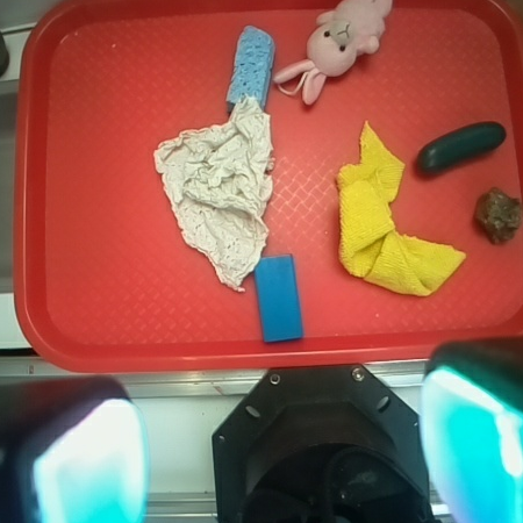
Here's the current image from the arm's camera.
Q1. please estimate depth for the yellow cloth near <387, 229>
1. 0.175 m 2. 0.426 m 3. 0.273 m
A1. 3. 0.273 m

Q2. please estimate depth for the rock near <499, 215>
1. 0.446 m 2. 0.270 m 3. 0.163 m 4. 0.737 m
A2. 2. 0.270 m

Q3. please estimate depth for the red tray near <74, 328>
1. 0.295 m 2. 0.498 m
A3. 1. 0.295 m

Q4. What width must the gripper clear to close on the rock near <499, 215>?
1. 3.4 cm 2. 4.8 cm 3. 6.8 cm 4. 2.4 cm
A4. 1. 3.4 cm

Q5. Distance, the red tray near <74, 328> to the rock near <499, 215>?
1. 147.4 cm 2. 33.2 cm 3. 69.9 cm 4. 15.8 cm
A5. 2. 33.2 cm

